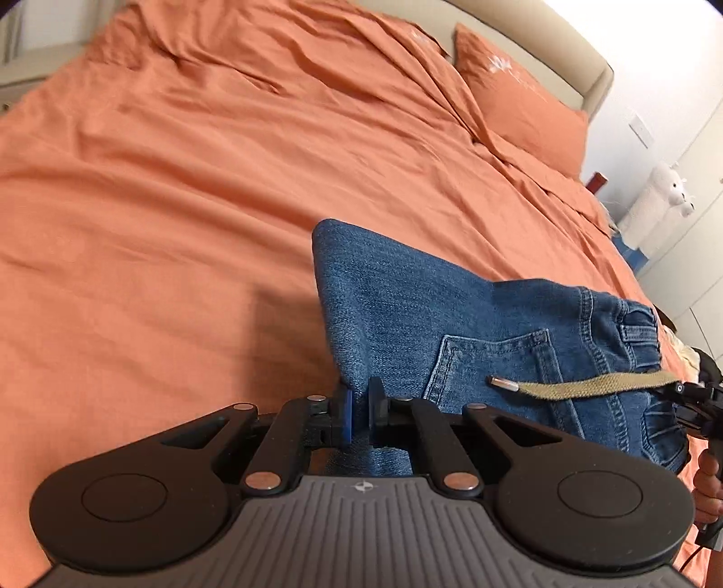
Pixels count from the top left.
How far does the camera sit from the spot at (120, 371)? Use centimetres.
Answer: Roughly 19.3 centimetres.
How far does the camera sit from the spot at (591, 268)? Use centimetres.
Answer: Roughly 60.8 centimetres.
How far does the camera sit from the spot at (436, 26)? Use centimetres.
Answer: Roughly 77.9 centimetres.
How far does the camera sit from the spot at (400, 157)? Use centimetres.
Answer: Roughly 52.7 centimetres.
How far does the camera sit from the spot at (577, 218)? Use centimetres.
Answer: Roughly 79.6 centimetres.
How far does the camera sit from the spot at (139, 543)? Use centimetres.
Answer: Roughly 3.6 centimetres.
